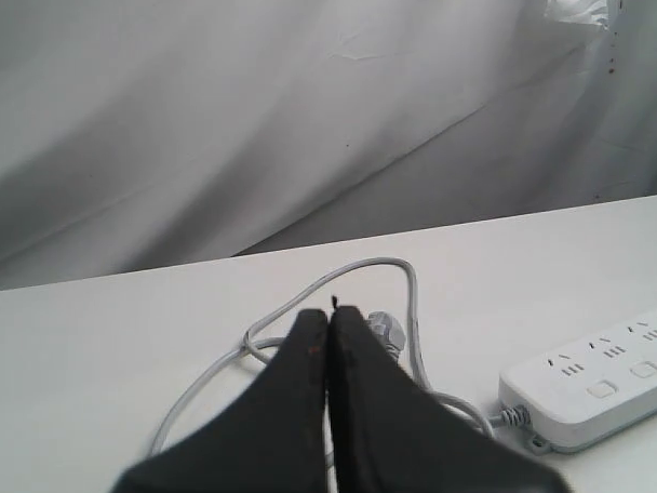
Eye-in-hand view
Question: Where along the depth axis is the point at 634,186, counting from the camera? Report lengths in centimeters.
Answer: approx. 108.0 centimeters

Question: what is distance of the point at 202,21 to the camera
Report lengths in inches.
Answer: approx. 30.5 inches

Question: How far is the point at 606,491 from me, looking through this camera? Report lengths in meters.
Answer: approx. 0.333 meters

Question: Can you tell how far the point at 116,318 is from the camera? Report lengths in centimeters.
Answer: approx. 59.7 centimeters

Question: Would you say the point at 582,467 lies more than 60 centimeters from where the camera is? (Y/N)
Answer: N

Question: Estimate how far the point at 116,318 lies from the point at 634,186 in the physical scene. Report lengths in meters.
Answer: approx. 0.998 meters

